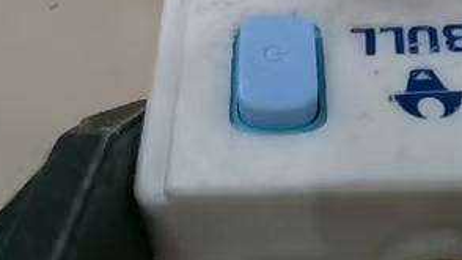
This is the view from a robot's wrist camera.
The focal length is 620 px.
true width of the blue-grey switch @ column 277, row 82 - 1 cm.
true distance the power strip @ column 354, row 126 to the blue-grey switch @ column 277, row 82 - 1 cm.
